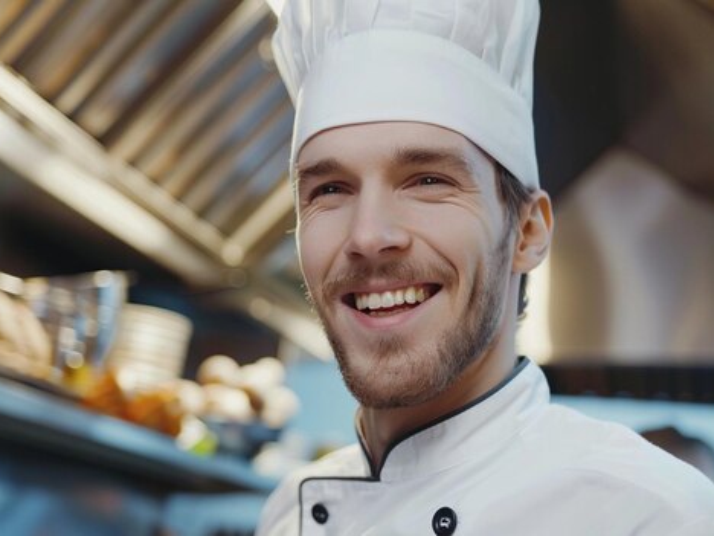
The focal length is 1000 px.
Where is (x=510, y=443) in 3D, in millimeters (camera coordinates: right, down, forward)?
(170, 195, 1117)

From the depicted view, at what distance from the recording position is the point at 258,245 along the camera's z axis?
273 cm

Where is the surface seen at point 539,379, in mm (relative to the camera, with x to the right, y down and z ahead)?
(216, 132, 1193)

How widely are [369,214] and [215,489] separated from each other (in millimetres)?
1706

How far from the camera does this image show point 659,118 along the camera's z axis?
8.63 ft

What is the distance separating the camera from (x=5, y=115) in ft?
6.44

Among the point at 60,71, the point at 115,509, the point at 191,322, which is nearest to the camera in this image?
the point at 60,71

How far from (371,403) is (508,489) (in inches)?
6.5

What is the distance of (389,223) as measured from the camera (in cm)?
104

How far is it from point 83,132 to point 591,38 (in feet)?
4.01

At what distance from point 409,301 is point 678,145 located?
1843mm

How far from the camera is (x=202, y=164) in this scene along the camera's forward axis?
2440 mm

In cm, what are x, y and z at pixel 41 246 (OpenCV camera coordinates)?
(-78, -5, 247)

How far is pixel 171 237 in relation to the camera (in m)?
2.55

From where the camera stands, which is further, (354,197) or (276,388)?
(276,388)

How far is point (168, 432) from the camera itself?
2211mm

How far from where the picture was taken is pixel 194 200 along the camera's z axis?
252cm

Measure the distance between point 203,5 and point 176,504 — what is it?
4.30ft

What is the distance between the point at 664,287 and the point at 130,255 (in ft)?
4.97

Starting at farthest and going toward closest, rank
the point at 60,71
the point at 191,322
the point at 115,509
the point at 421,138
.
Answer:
the point at 191,322
the point at 115,509
the point at 60,71
the point at 421,138

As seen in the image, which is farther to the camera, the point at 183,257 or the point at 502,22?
the point at 183,257

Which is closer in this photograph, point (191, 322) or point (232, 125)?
point (232, 125)

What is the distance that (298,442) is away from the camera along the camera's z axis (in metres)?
2.86
